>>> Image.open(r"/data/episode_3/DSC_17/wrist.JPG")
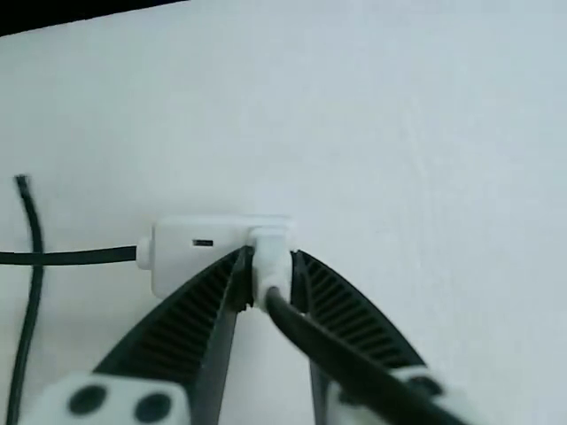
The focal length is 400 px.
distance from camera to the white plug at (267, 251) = 5 inches
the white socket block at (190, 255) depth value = 6 inches
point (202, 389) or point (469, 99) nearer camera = point (202, 389)
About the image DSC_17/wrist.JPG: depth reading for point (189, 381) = 3 inches
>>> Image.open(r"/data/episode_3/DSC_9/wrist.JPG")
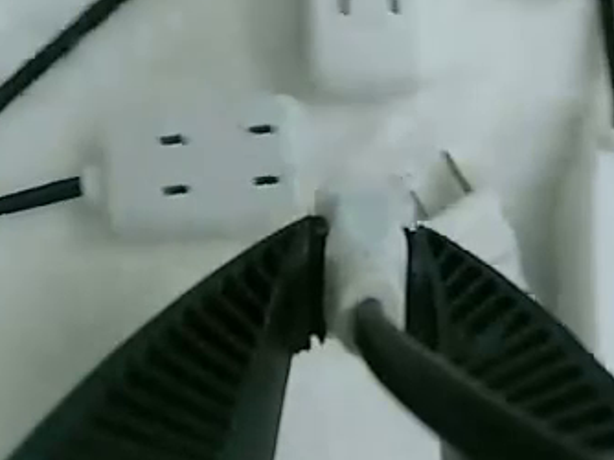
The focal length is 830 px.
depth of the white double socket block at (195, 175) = 9 inches
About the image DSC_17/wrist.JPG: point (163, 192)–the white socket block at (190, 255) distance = 3 inches
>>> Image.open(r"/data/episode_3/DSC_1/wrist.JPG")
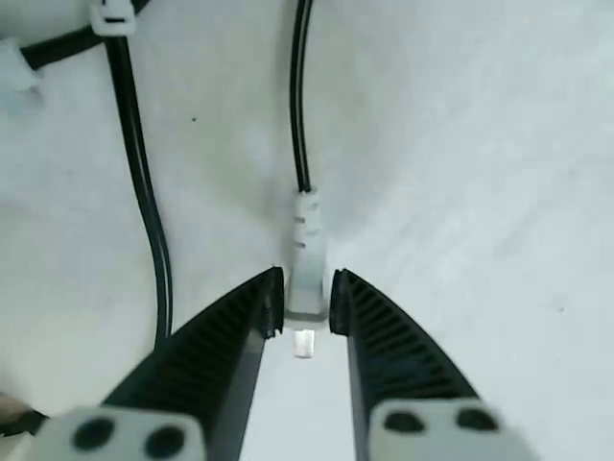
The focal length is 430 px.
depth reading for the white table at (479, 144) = 5 inches
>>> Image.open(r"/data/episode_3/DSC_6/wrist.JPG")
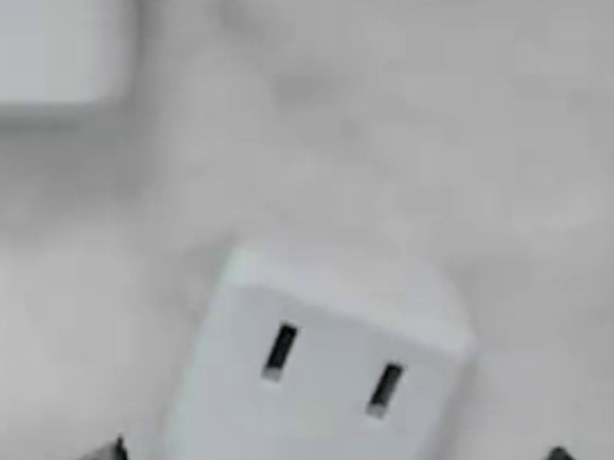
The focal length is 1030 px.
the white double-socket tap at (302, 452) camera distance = 5 inches
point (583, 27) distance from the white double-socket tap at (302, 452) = 2 inches
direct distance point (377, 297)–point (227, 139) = 1 inch
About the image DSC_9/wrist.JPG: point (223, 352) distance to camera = 4 inches
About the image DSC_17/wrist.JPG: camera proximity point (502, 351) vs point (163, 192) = point (502, 351)
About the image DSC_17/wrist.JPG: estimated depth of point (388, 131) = 8 inches
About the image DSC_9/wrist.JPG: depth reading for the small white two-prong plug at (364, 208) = 5 inches
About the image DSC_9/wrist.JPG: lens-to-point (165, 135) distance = 9 inches
